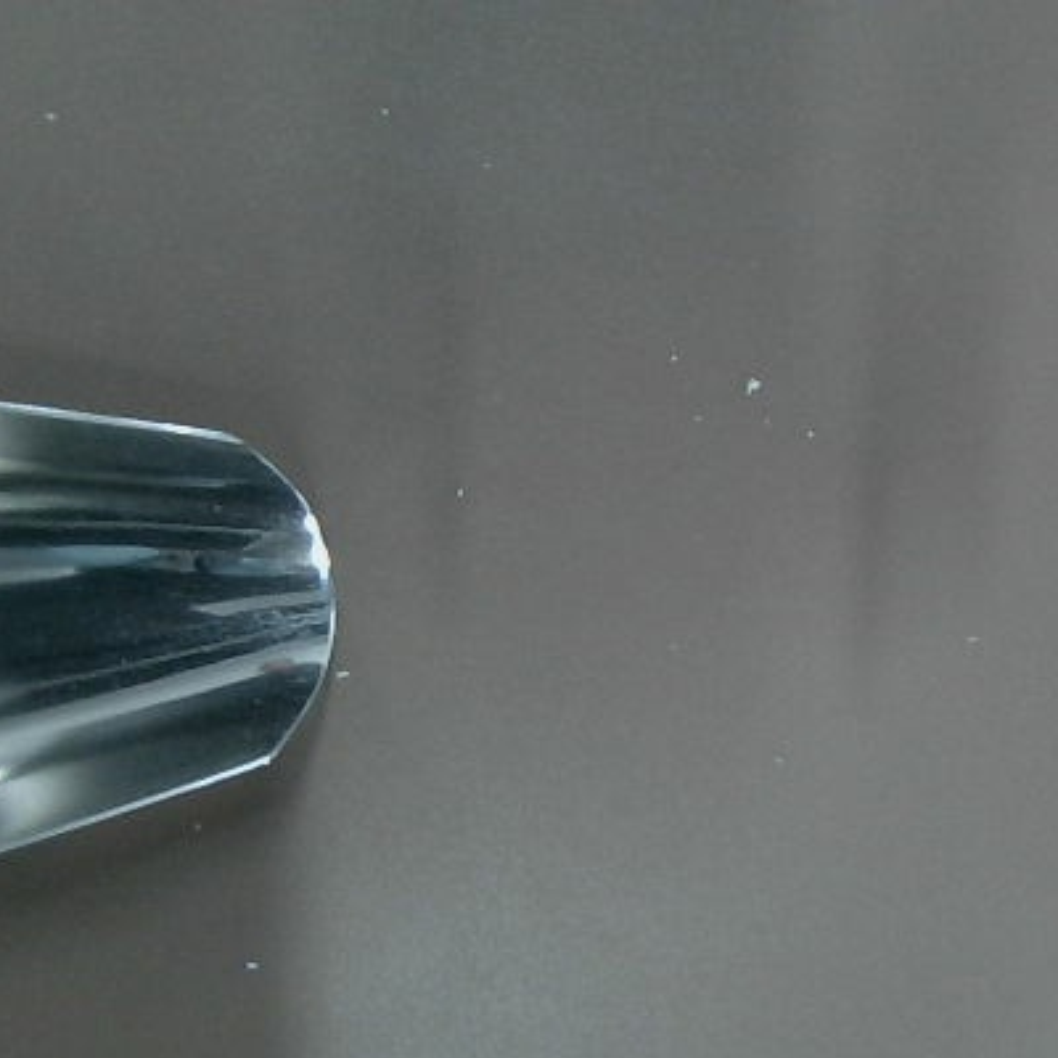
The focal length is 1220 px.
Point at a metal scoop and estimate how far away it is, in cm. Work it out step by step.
Pixel: (67, 614)
Opposite edges: (66, 413), (66, 829)
Span in the image = 829 - 413 = 416 px
Actual span ≈ 8.9 cm
Depth = focal length · actual span / span in the image = 1220 · 8.9 / 416 = 26.1 cm
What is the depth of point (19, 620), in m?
0.260
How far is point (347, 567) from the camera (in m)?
0.281
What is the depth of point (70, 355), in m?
0.269
